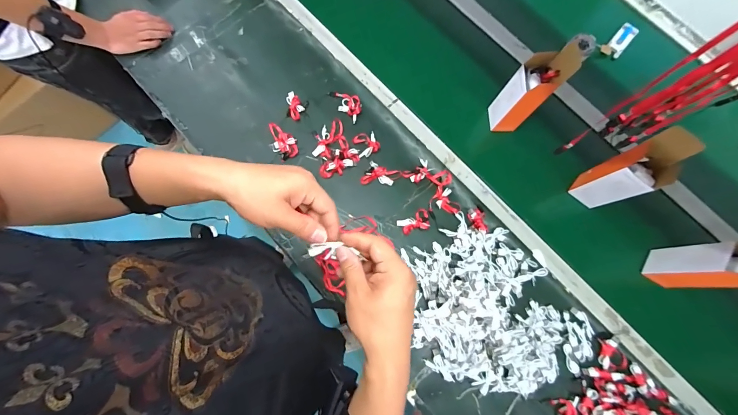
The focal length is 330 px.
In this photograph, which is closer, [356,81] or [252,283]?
[252,283]

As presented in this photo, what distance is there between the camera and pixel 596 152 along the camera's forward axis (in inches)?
29.99

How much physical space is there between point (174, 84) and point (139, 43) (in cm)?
12.9

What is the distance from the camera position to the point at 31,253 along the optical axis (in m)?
0.227

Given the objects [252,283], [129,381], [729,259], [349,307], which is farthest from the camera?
[729,259]

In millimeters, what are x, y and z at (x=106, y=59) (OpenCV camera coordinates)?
(-712, -401, 886)

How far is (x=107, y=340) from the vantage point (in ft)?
0.714

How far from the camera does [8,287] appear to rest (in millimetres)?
201

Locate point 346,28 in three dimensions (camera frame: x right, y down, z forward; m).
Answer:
(-0.080, -0.637, 1.162)

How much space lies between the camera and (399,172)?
765 millimetres

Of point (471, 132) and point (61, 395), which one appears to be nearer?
point (61, 395)

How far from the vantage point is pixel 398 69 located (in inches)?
43.70

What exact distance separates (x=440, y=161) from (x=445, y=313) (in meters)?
0.343

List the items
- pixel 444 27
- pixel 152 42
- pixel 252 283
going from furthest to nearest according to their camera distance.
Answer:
pixel 444 27 > pixel 152 42 > pixel 252 283

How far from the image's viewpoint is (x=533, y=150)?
878 mm

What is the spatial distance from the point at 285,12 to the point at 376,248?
786 mm

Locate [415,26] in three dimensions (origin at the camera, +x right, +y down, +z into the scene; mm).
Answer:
(143, -560, 1011)

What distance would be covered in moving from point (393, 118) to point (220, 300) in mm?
605

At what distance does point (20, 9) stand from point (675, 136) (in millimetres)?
1208

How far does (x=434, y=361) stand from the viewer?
26.30 inches

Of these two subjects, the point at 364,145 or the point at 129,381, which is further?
the point at 364,145

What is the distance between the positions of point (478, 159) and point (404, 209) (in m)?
0.389

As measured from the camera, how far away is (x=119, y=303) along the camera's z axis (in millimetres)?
239
